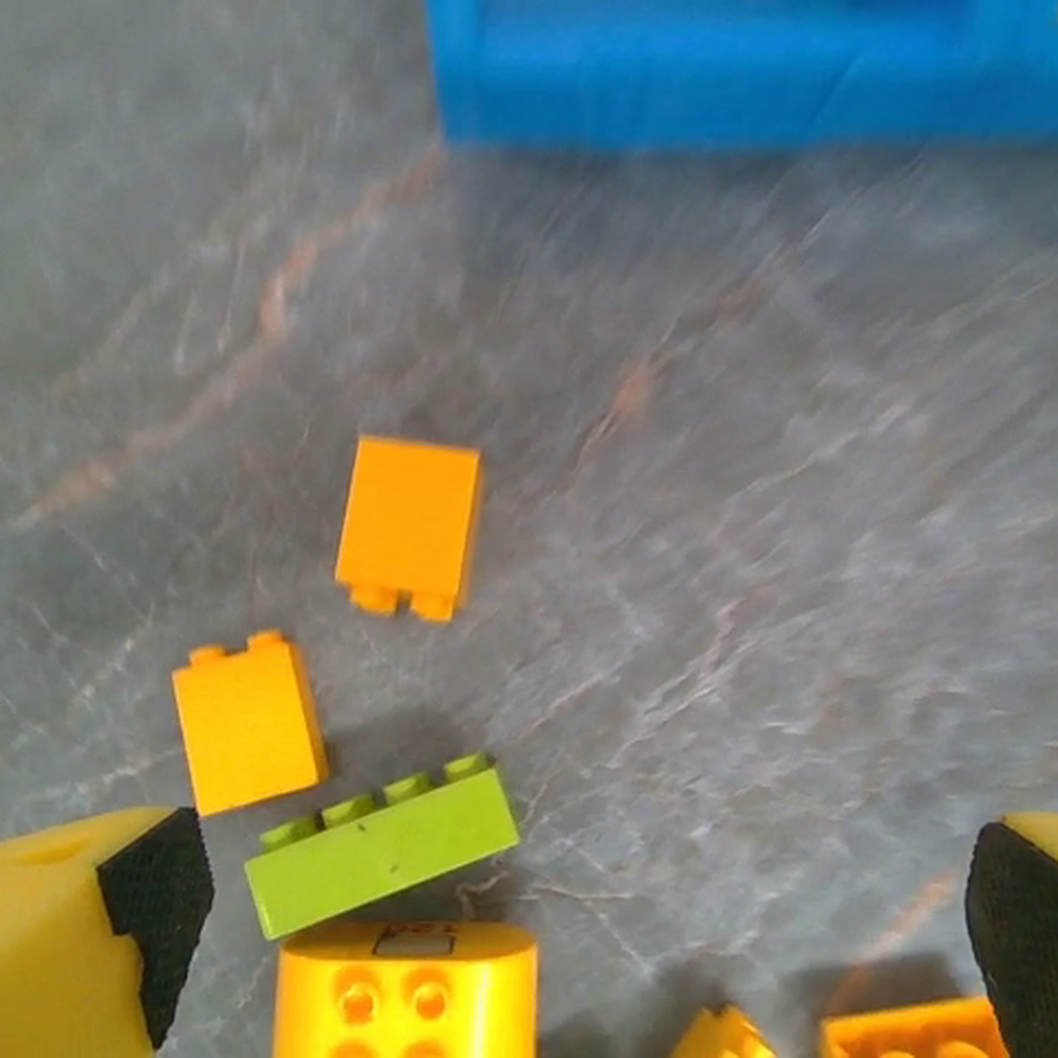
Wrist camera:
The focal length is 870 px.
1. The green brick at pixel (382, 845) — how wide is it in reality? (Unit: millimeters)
roughly 26 millimeters
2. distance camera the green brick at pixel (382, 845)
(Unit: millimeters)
About 207 millimeters.
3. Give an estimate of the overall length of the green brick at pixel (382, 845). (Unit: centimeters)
6.3 centimeters, roughly.
